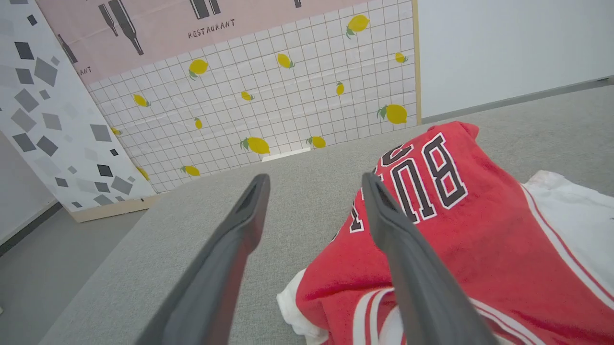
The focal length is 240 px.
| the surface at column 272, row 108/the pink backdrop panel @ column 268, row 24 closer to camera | The pink backdrop panel @ column 268, row 24. |
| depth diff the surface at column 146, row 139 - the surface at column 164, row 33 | 196 mm. |
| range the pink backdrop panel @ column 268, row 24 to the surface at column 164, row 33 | 363 mm. |
